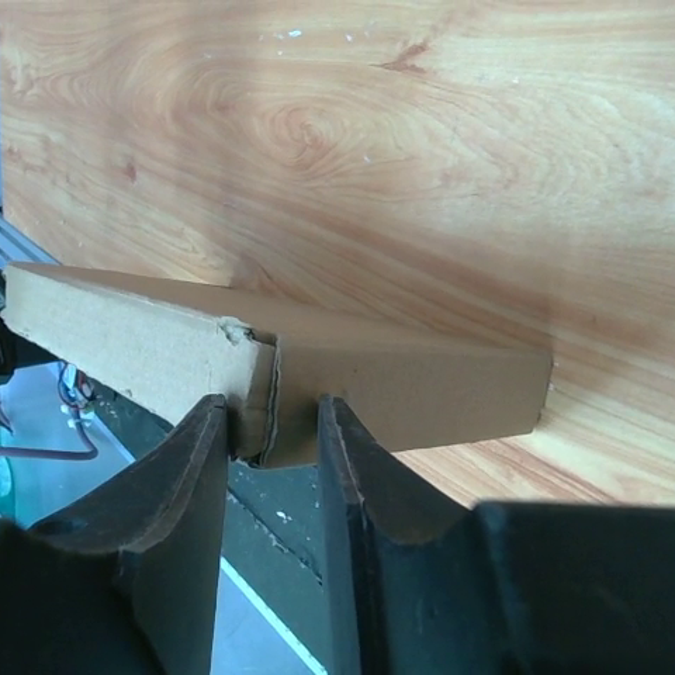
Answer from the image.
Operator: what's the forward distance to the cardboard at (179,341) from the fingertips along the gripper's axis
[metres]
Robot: 0.023 m.
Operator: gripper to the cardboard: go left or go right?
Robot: Left.
